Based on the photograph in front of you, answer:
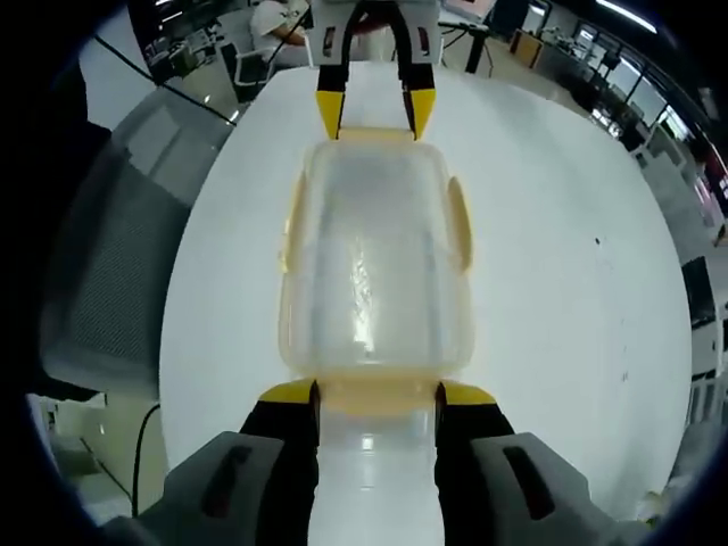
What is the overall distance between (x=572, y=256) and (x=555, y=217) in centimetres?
5.9

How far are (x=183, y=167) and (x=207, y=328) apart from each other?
293 millimetres

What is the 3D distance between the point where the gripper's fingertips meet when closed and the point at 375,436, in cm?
9.4

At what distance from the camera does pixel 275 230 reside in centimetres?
24.1

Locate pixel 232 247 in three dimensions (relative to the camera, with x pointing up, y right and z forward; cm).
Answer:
(3.3, -15.6, 23.5)

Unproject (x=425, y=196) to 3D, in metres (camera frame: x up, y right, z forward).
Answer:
(0.078, 0.051, 0.221)

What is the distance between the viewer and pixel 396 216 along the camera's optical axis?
20.8cm

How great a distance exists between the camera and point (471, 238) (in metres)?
0.235

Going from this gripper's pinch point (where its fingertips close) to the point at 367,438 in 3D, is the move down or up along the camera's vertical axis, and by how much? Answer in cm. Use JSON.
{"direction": "down", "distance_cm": 8.3}

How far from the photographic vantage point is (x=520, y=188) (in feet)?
0.886

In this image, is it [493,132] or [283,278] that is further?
[493,132]

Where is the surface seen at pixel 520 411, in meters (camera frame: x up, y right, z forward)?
(-0.132, 0.144, 0.178)

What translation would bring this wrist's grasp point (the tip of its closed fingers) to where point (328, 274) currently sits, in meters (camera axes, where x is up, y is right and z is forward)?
(0.057, -0.047, 0.062)

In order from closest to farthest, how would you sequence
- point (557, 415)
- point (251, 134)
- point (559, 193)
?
1. point (557, 415)
2. point (559, 193)
3. point (251, 134)

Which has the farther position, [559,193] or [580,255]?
[559,193]

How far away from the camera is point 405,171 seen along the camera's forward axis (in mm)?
236

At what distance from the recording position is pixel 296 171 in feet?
0.889

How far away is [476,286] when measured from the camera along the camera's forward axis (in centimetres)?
22.1

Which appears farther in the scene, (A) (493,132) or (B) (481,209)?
(A) (493,132)

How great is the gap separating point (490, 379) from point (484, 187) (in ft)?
0.731

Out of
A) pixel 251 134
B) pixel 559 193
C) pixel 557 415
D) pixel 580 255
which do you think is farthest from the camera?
pixel 251 134

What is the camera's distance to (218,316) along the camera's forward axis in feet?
0.684

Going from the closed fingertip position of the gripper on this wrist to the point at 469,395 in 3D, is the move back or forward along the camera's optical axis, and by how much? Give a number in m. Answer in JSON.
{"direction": "back", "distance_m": 0.039}

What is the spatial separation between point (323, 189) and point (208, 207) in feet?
0.566

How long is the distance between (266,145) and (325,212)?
0.638 feet

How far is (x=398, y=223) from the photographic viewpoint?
0.673 feet

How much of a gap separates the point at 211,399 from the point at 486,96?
68.0 cm
